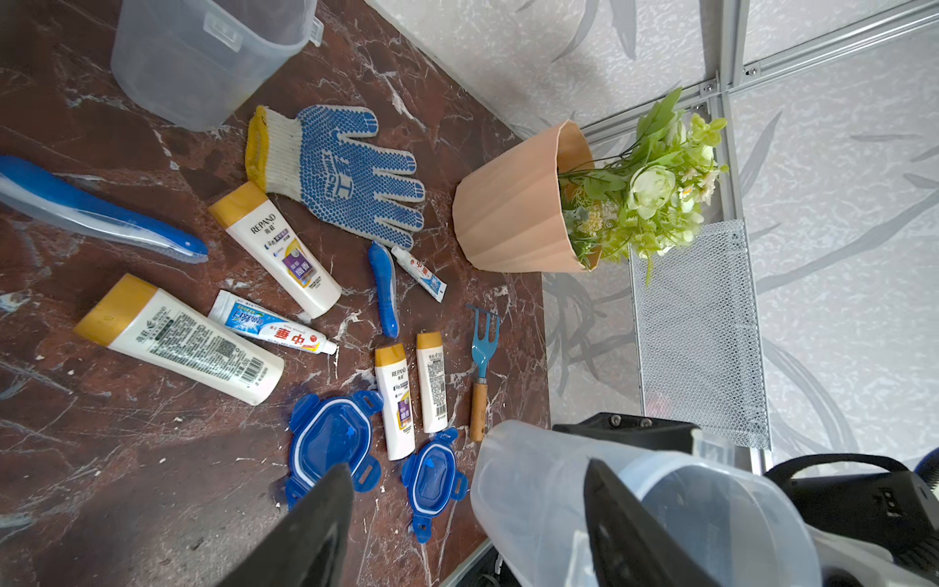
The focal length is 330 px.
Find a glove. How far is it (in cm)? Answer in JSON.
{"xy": [304, 160], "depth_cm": 32.7}
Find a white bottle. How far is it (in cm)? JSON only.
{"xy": [389, 355], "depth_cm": 37.2}
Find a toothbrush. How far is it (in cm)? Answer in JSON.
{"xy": [102, 223], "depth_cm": 21.0}
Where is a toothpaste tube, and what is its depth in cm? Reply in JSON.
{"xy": [239, 314], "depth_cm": 27.3}
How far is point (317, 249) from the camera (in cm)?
33.9
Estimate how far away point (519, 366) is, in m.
0.66
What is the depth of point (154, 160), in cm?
24.3
